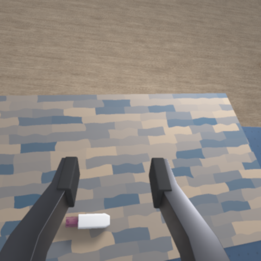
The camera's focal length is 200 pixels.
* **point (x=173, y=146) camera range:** 33.9 cm.
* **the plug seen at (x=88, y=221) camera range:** 24.3 cm.
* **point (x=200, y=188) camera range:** 31.7 cm.
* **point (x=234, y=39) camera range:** 171.4 cm.
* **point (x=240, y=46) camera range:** 168.8 cm.
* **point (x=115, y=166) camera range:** 29.9 cm.
